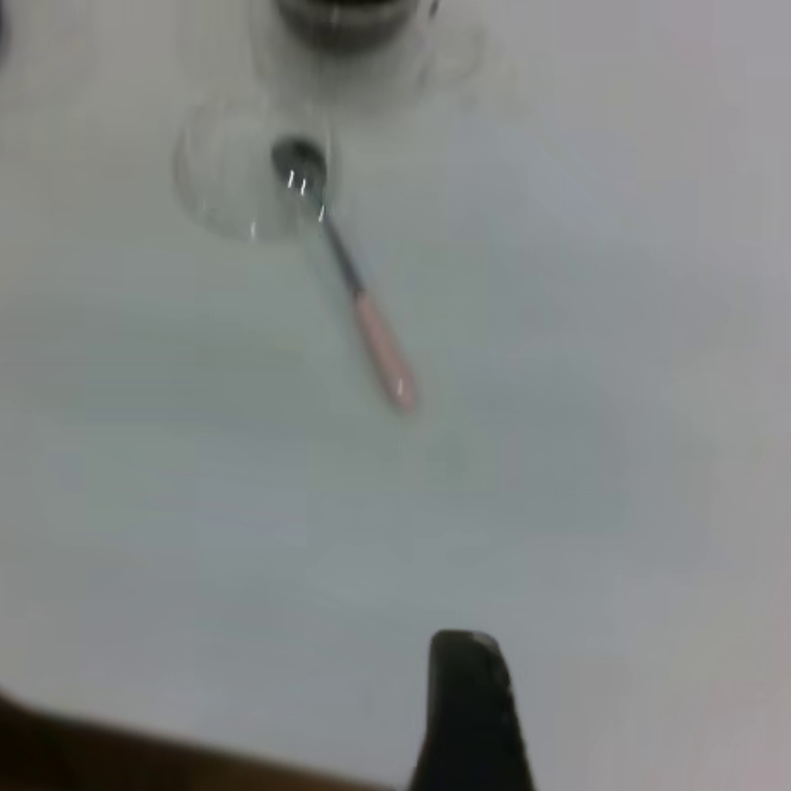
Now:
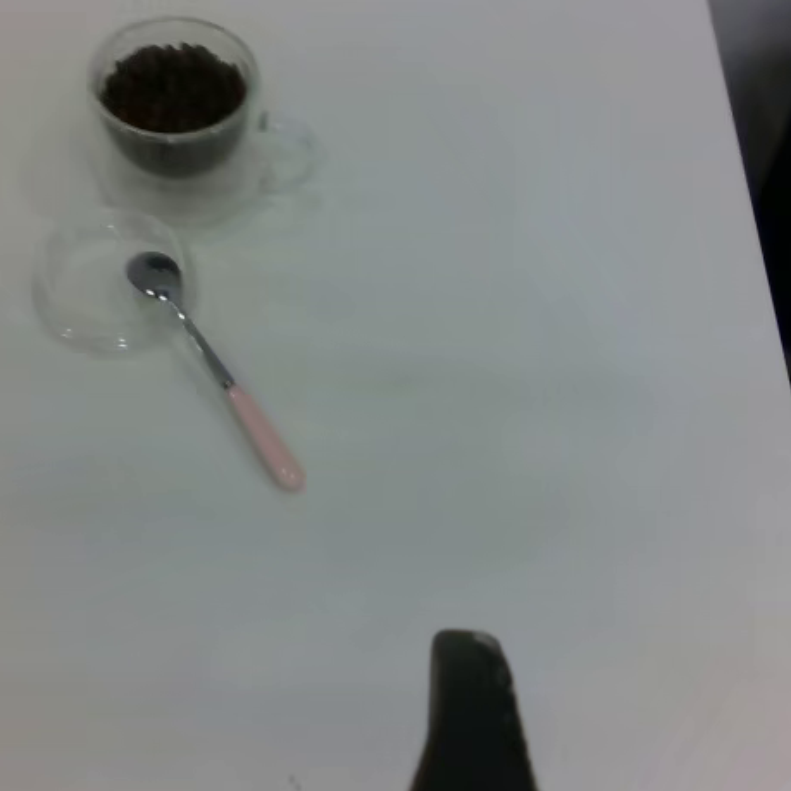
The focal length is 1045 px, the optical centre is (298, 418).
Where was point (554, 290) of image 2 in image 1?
[718, 235]
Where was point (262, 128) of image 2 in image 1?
[432, 14]
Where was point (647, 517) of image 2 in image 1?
[773, 493]
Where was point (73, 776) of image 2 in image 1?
[157, 653]
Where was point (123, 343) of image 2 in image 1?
[253, 231]
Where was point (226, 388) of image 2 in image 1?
[356, 294]
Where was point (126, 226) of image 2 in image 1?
[277, 104]
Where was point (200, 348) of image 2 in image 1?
[334, 248]
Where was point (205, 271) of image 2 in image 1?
[352, 163]
